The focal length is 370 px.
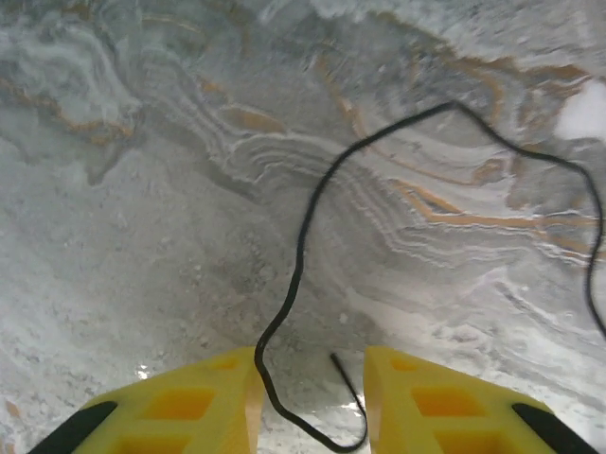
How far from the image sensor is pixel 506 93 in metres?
0.10

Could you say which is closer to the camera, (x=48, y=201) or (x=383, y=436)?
(x=383, y=436)

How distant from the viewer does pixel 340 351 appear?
0.335 ft

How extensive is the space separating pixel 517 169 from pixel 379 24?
2.15 inches

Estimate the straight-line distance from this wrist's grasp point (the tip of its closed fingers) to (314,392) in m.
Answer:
0.01

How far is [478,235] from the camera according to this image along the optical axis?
0.338 ft

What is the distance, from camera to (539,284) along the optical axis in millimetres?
106

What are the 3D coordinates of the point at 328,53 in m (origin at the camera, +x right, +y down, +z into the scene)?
(0.005, -0.045, 0.095)

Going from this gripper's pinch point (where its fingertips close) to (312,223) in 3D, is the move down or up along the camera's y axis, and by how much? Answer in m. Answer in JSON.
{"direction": "up", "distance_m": 0.036}

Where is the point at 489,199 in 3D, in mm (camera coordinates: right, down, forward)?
(50, -8, 102)

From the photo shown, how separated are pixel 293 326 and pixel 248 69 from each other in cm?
6.8

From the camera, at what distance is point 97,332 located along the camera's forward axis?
95 mm

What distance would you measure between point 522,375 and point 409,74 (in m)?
0.09

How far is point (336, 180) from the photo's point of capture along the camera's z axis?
3.85 inches

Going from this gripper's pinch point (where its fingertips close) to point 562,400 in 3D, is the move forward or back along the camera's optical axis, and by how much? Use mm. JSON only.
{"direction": "forward", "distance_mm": 18}

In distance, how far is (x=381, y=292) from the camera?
0.10 meters

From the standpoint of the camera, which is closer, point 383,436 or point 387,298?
point 383,436

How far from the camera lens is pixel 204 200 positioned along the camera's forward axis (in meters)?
0.10

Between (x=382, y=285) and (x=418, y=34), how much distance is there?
2.64 inches

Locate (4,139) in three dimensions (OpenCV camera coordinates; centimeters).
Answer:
(-7.3, -2.1, 8.9)

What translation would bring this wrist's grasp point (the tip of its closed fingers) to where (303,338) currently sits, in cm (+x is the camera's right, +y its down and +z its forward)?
(-0.2, -0.5, 0.8)

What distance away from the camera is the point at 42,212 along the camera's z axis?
91 millimetres

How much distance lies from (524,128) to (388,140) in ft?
0.13

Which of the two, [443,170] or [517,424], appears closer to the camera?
[517,424]
